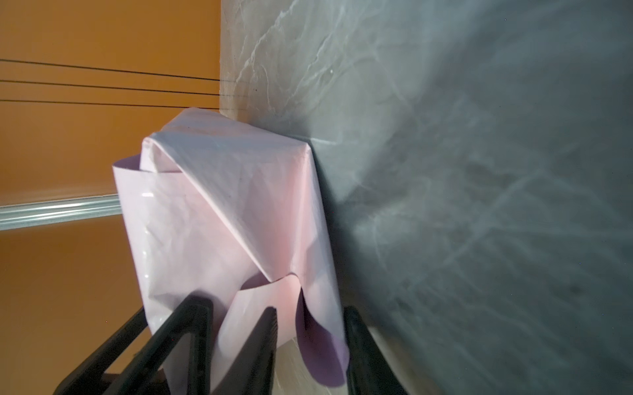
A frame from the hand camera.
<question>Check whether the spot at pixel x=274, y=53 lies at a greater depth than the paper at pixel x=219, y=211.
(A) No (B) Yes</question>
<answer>B</answer>
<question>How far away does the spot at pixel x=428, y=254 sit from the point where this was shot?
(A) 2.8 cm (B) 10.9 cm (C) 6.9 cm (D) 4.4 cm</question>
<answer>C</answer>
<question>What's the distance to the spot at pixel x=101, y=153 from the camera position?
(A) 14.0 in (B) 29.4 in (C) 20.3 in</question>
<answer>C</answer>
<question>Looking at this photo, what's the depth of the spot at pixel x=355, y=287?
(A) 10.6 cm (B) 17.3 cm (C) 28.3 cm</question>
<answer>A</answer>
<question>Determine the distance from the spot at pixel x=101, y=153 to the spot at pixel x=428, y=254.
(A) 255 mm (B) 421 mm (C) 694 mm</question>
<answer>C</answer>
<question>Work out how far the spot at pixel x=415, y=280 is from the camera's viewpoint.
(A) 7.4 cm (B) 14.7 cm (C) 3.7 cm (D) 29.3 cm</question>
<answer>A</answer>
